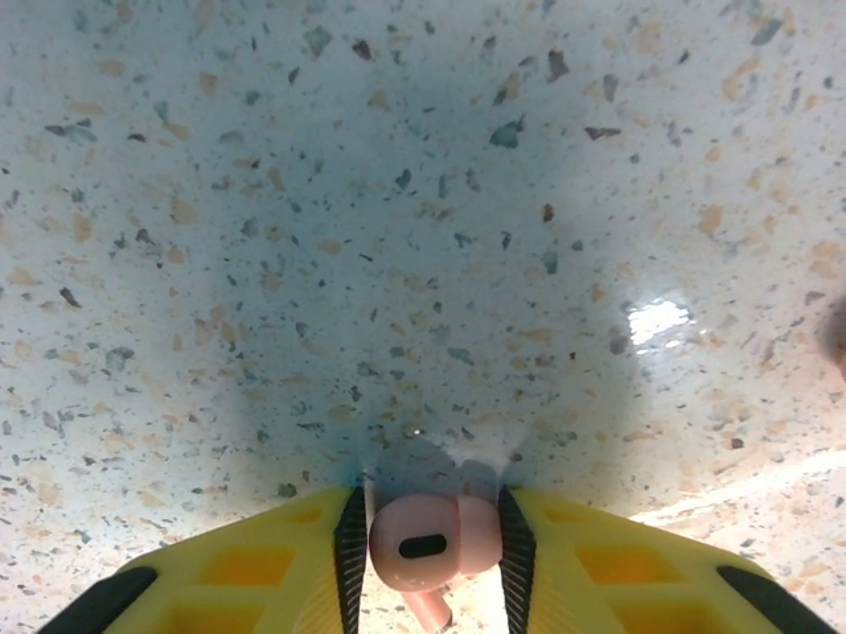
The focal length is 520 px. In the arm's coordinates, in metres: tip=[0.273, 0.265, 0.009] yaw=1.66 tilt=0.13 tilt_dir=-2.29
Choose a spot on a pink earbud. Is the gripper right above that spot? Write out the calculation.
Pink earbud: at (427, 538)
Going straight down, the gripper lands at: (432, 514)
Error right in the picture ≈ 0.000 m
Error up in the picture ≈ 0.004 m
Picture right, in the arm's axes = (cos(yaw), sin(yaw)) = (cos(1.66), sin(1.66)) = (-0.089, 0.996)
Picture up, in the arm's axes = (-sin(yaw), cos(yaw)) = (-0.996, -0.089)
Move = error right · picture right + error up · picture up = 0.000 · (-0.089, 0.996) + 0.004 · (-0.996, -0.089) = (-0.004, 0.000) m
Target = tip + move = (0.273, 0.265) + (-0.004, 0.000) = (0.269, 0.265) m
Length of the move = √((-0.004)² + 0.000²) = 0.004 m
Lined up (within 0.02 m)? 0.004 < 0.02, so yes
